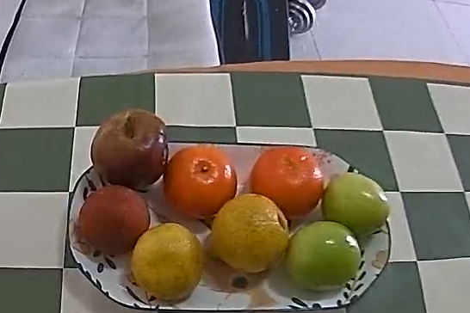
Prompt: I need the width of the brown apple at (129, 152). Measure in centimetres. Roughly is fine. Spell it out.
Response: six centimetres

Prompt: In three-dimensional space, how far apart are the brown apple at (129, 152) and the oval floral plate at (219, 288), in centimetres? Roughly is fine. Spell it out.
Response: thirteen centimetres

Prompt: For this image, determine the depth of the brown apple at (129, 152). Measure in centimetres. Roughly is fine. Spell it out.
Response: forty-two centimetres

